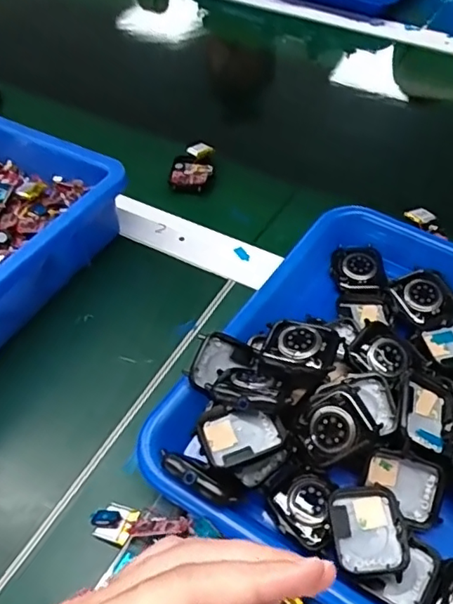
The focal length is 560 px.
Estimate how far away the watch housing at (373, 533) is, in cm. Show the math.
Edge pixels: (367, 486), (367, 577)
Real size ≈ 4.5 cm
Apparent size = 577 − 486 = 91 px
Distance = focal length × real size / apparent size = 560 × 4.5 / 91 = 27.7 cm
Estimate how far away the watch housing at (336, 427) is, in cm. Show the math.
Edge pixels: (298, 438), (364, 406)
Real size ≈ 3.9 cm
Apparent size = √((364 − 298)² + (438 − 406)²) = 73 px
Distance = focal length × real size / apparent size = 560 × 3.9 / 73 = 29.9 cm
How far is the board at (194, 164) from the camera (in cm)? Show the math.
Edge pixels: (199, 141), (199, 193)
Real size ≈ 4.6 cm
Apparent size = 193 − 141 = 52 px
Distance = focal length × real size / apparent size = 560 × 4.6 / 52 = 49.5 cm
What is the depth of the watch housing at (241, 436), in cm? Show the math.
Edge pixels: (206, 456), (284, 430)
Real size ≈ 4.3 cm
Apparent size = √((284 − 206)² + (456 − 430)²) = 82 px
Distance = focal length × real size / apparent size = 560 × 4.3 / 82 = 29.4 cm
